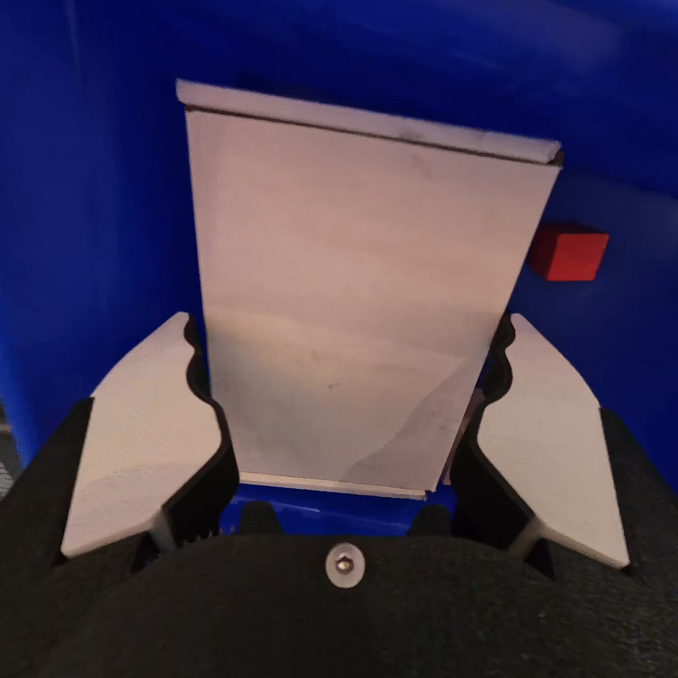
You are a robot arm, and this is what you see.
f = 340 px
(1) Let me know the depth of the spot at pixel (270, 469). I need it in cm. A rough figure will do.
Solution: 16
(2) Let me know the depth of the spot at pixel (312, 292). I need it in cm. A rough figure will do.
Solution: 11
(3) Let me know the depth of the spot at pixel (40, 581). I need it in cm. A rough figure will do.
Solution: 5
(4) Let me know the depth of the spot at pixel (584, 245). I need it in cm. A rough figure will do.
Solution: 13
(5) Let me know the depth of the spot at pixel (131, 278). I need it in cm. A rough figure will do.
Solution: 11
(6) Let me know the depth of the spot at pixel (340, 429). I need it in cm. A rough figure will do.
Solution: 15
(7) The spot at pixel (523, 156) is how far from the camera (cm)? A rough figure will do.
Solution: 9
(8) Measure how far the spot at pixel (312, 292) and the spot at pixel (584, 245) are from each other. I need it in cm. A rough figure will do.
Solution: 11
